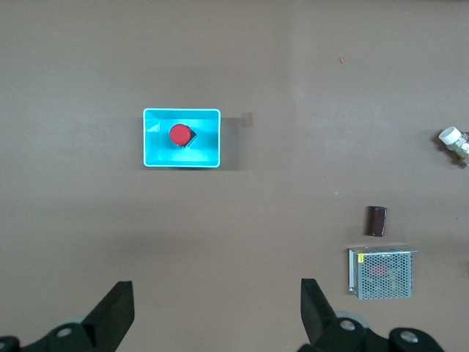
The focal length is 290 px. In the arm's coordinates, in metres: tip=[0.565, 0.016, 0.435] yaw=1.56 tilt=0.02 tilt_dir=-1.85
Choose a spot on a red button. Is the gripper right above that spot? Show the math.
Red button: at (179, 132)
Going straight down, the gripper lands at: (236, 191)
Gap right in the image: about -0.098 m
Gap up in the image: about 0.119 m
Image right, in the arm's axes = (cos(yaw), sin(yaw)) = (cos(1.56), sin(1.56)) = (0.011, 1.000)
Image up, in the arm's axes = (-sin(yaw), cos(yaw)) = (-1.000, 0.011)
Move = gap right * image right + gap up * image up = -0.098 * (0.011, 1.000) + 0.119 * (-1.000, 0.011) = (-0.120, -0.097) m
New position = tip + move = (0.565, 0.016) + (-0.120, -0.097) = (0.445, -0.081) m
Length of the move = sqrt((-0.120)^2 + (-0.097)^2) = 0.154 m
Lined up (within 0.02 m)? 0.154 >= 0.02, so no
